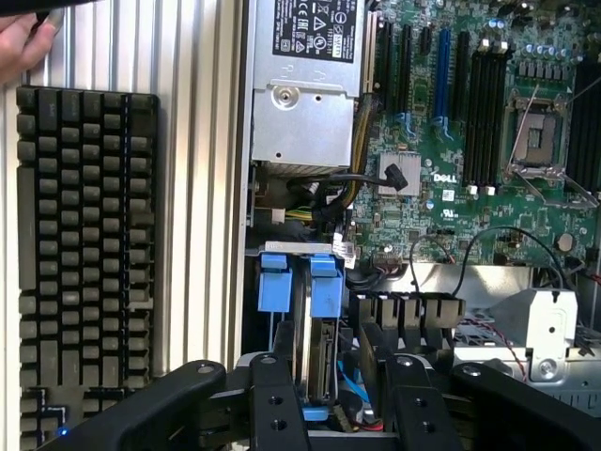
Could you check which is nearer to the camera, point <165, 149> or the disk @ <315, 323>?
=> The disk @ <315, 323>
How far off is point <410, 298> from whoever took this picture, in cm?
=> 33.3 cm
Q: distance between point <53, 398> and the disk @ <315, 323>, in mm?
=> 302 mm
